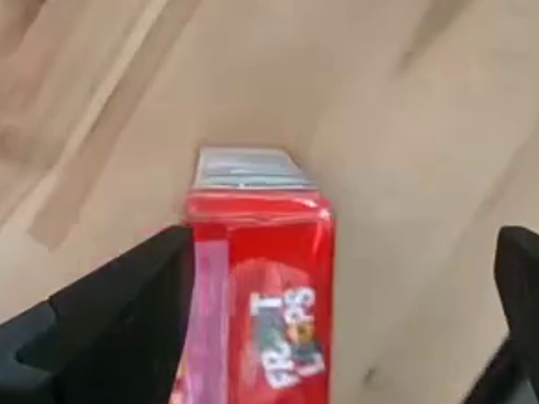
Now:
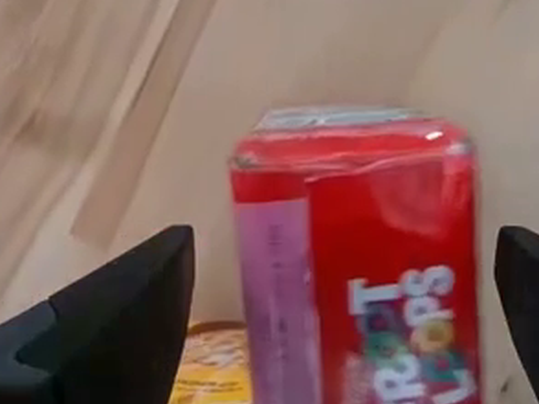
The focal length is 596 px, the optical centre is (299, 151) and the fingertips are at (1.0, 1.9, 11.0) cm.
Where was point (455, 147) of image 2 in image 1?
[324, 213]
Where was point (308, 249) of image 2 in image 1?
[226, 273]
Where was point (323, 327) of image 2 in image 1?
[232, 323]
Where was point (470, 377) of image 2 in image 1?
[322, 358]
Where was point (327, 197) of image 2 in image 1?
[240, 240]
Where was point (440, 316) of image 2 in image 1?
[306, 319]
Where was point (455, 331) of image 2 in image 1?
[315, 329]
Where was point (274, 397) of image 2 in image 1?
[197, 366]
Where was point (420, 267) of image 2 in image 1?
[295, 288]
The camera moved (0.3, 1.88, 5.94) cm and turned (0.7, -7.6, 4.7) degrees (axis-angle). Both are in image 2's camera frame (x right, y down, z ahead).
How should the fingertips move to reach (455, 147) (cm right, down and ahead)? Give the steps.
In image 1: (324, 213)
Lens distortion: small
With the camera's turn undone = (324, 213) rotated by (-0.7, 7.6, -4.7) degrees = (410, 216)
Shift in y = 216 - 147 = 69 px
Pixels from centre = 216 - 151 = 65 px
Depth = (focal length · move down - pixels from centre · move ahead) / shift = (596 · 1.88 - 65 · 5.94) / 69 = (1120.48 - 386.1) / 69 = 734.38 / 69 = 10.6 cm
Right of the camera = (x - centre x) · depth / focal length = (455 - 299) · 10.6 / 596 = 2.8 cm
Down from the camera = (y - centre y) · depth / focal length = (147 - 151) · 10.6 / 596 = -0.1 cm
Offset = (right, down, depth) - fingertips = (2.8, -0.1, 10.6) - (1.0, 1.9, 11.0) = (1.8, -2.0, -0.4) cm
Would closing now pinch that exact spot? no
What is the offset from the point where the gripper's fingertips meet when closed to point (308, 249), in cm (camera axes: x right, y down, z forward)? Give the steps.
In image 1: (226, 273)
Lens distortion: small
With the camera's turn undone = (226, 273) rotated by (-0.7, 7.6, -4.7) degrees = (316, 282)
Shift in y = 282 - 249 = 33 px
Pixels from centre = 282 - 151 = 131 px
Depth = (focal length · move down - pixels from centre · move ahead) / shift = (596 · 1.88 - 131 · 5.94) / 33 = (1120.48 - 778.14) / 33 = 342.34 / 33 = 10.4 cm
Right of the camera = (x - centre x) · depth / focal length = (308 - 299) · 10.4 / 596 = 0.2 cm
Down from the camera = (y - centre y) · depth / focal length = (249 - 151) · 10.4 / 596 = 1.7 cm
Offset = (right, down, depth) - fingertips = (0.2, 1.7, 10.4) - (1.0, 1.9, 11.0) = (-0.8, -0.2, -0.6) cm
Would closing now pinch that exact spot? yes
